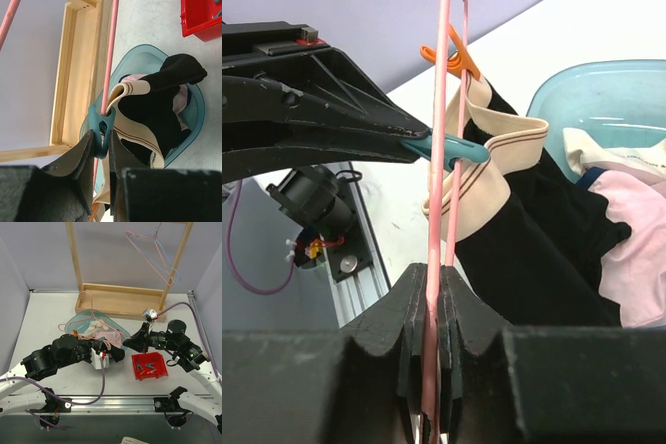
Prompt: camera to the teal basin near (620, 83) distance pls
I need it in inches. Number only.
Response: 19.0

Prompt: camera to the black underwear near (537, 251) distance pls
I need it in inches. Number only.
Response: 10.2

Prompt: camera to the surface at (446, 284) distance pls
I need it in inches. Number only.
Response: 4.4

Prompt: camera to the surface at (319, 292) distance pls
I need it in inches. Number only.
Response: 22.1

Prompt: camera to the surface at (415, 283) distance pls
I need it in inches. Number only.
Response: 4.4

